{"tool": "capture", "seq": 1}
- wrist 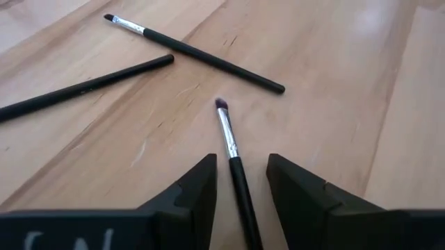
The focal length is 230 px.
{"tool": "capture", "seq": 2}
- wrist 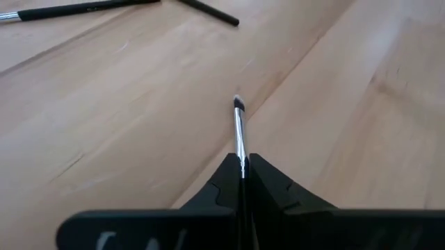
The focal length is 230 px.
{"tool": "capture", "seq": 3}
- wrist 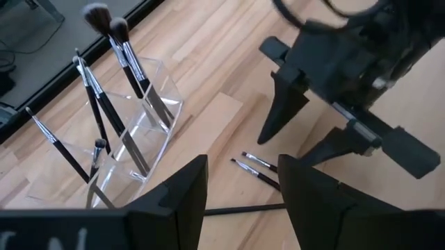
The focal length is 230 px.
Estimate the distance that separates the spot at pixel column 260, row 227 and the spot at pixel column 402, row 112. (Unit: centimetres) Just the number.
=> 21.3
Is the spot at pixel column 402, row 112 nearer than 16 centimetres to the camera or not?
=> no
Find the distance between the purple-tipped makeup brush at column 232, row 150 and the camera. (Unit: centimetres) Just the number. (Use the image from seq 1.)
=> 11.1
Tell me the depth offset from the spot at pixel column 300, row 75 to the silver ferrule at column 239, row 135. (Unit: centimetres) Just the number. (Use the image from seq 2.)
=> -2.3
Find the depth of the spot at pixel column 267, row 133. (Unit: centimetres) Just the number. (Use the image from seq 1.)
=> 12.0
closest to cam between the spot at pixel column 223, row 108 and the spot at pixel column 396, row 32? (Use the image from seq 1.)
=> spot at pixel column 223, row 108
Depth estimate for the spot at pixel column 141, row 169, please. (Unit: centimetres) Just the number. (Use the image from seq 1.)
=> 10.8
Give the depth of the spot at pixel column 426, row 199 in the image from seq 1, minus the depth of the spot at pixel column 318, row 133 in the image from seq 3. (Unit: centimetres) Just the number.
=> -16.1
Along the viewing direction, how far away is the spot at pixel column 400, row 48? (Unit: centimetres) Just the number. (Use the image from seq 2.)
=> 14.7
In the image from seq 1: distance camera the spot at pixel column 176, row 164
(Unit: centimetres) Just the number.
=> 11.0
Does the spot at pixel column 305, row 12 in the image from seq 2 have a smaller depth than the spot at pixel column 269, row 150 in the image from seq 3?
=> yes
